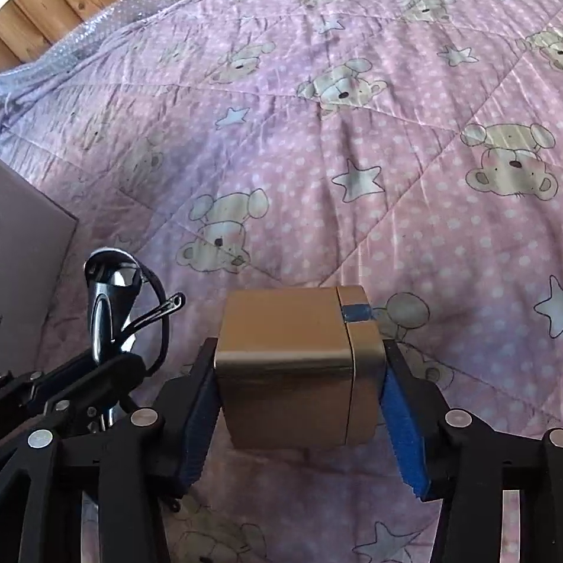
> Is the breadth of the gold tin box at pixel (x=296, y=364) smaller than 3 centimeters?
nope
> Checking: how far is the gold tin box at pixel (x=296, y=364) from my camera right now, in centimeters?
The depth is 10.2 centimeters.
